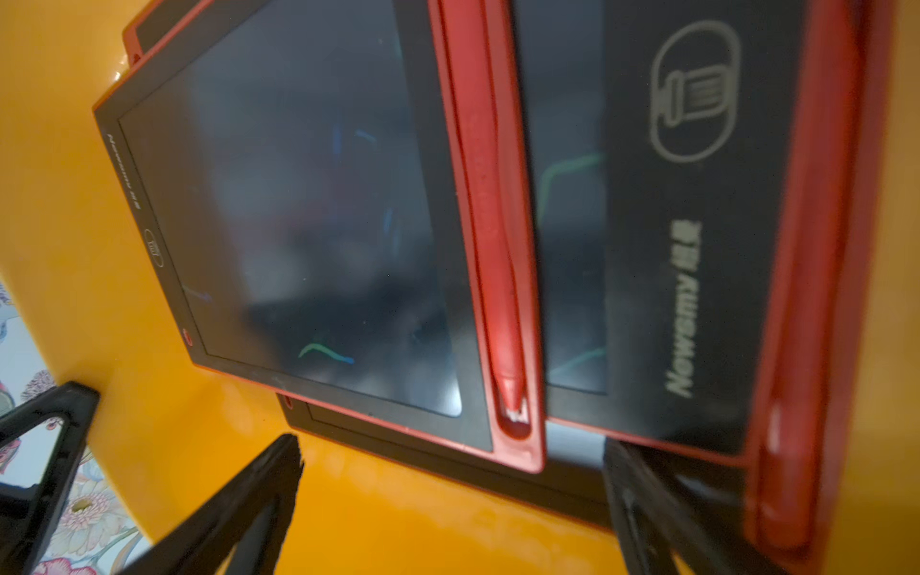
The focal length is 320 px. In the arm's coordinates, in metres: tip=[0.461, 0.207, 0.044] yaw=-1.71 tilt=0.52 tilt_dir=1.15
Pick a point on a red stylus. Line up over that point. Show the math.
Red stylus: at (499, 249)
Where the gripper would land: (459, 447)
Error right in the image: about 0.010 m
Error up in the image: about 0.060 m
Image right, in the arm's axes = (cos(yaw), sin(yaw)) = (cos(-1.71), sin(-1.71)) = (-0.139, -0.990)
Image up, in the arm's axes = (-sin(yaw), cos(yaw)) = (0.990, -0.139)
Move = error right * image right + error up * image up = 0.010 * (-0.139, -0.990) + 0.060 * (0.990, -0.139) = (0.058, -0.018) m
New position = tip + move = (0.461, 0.207) + (0.058, -0.018) = (0.519, 0.189) m
Distance to move = sqrt(0.058^2 + (-0.018)^2) = 0.061 m
Lined up before the move (within 0.02 m)? 0.061 >= 0.02, so no
